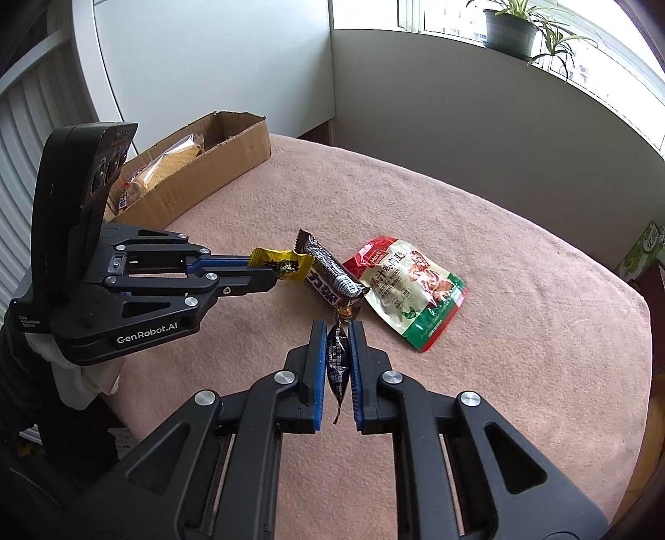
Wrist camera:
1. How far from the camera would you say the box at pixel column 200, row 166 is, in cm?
26.4
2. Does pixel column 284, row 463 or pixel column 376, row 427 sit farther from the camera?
pixel column 284, row 463
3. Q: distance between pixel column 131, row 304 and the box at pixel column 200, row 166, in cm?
22.5
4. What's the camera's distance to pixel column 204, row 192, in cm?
29.5
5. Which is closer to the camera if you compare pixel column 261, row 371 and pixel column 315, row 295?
pixel column 261, row 371
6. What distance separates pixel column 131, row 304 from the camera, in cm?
9.6
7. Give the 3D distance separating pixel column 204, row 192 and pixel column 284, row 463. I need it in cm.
31.0
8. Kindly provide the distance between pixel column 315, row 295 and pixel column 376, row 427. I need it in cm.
14.7
